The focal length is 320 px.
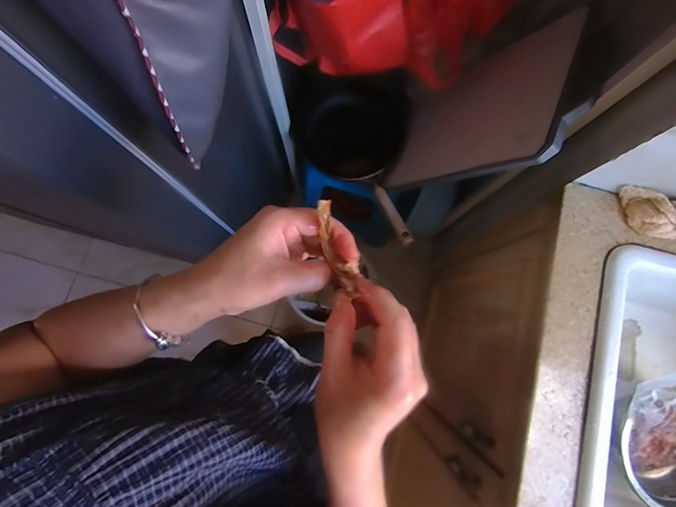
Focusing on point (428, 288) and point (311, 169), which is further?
point (428, 288)

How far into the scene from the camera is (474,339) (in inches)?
32.15

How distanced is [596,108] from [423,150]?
13.93 inches

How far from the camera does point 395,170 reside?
0.847m

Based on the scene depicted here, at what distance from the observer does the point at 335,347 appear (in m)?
0.213

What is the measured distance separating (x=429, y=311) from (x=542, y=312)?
2.165 feet

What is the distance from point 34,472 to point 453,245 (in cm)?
116.9

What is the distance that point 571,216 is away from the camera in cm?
55.1

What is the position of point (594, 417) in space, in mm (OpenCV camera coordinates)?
(379, 242, 478)

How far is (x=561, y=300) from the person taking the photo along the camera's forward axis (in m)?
0.517

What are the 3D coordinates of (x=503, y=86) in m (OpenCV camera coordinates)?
(0.340, -0.345, 0.668)

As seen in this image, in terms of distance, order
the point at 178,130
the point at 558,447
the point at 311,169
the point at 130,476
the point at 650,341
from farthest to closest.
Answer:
the point at 311,169 > the point at 650,341 > the point at 558,447 > the point at 178,130 > the point at 130,476

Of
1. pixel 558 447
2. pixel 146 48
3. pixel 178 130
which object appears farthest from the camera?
pixel 558 447

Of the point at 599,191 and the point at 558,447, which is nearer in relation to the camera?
the point at 558,447

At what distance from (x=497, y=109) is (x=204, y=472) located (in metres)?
0.737

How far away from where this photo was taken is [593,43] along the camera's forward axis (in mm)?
527

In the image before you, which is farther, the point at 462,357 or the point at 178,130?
the point at 462,357

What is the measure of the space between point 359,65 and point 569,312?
0.606m

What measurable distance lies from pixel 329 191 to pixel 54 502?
3.082 ft

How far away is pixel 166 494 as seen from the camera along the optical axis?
0.641 ft

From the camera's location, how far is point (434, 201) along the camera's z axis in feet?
3.473

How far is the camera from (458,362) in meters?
0.862

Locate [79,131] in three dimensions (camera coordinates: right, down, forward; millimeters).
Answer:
(-251, -119, 314)
